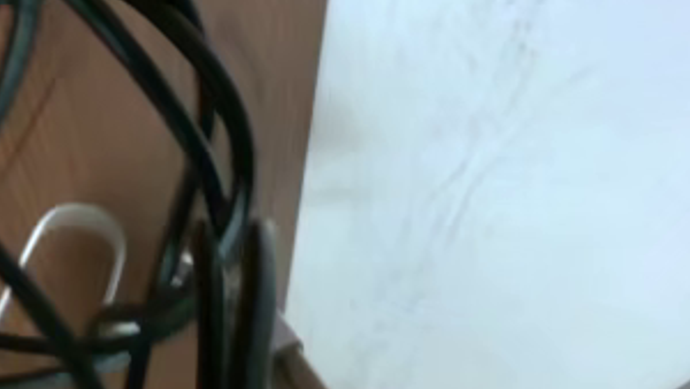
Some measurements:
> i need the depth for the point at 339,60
60.7 cm
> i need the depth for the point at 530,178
54.6 cm
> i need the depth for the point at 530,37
47.6 cm
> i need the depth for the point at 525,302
63.6 cm
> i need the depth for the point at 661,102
44.2 cm
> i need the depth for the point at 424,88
56.3 cm
